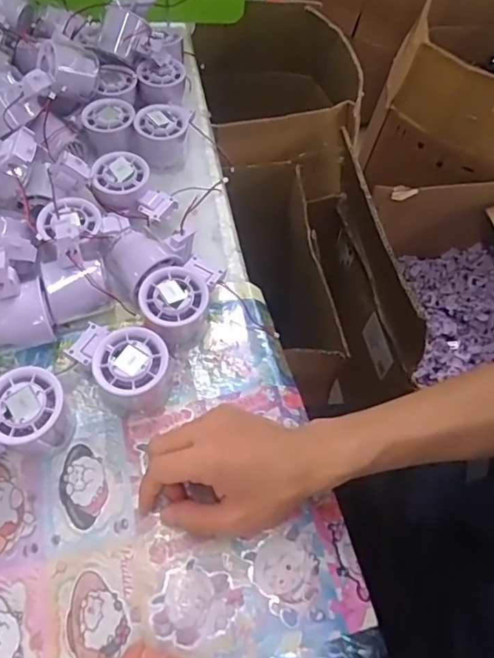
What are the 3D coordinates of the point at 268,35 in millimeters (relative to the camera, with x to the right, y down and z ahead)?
(46, -616, 1040)

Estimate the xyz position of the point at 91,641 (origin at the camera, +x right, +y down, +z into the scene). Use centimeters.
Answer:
(-10.4, 20.6, 37.3)

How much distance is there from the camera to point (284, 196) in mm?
838

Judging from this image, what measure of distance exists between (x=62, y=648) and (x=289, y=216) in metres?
0.618

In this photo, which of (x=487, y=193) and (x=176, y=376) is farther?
(x=487, y=193)

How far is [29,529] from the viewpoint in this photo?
1.315ft

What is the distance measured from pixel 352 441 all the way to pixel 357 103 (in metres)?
0.653

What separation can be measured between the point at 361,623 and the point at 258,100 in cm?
107.0

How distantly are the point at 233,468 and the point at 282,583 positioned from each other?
0.094m

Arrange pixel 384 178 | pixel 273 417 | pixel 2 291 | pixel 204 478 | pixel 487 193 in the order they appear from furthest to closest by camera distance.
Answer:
pixel 384 178, pixel 487 193, pixel 273 417, pixel 2 291, pixel 204 478

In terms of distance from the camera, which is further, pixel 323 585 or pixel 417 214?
pixel 417 214

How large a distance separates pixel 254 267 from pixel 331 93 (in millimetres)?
636

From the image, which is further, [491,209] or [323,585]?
[491,209]

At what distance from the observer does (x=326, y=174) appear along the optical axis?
37.49 inches

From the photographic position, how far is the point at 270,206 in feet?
2.656

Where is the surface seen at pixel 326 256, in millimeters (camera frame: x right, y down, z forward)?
(158, -148, 1053)

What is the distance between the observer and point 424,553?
53.4 centimetres

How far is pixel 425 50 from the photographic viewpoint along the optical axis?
933mm

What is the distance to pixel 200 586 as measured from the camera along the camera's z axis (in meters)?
0.395

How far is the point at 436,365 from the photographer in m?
1.188

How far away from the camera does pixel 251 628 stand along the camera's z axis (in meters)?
0.387

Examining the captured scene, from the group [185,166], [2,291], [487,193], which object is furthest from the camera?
[487,193]

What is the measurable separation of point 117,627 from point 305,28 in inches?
41.61
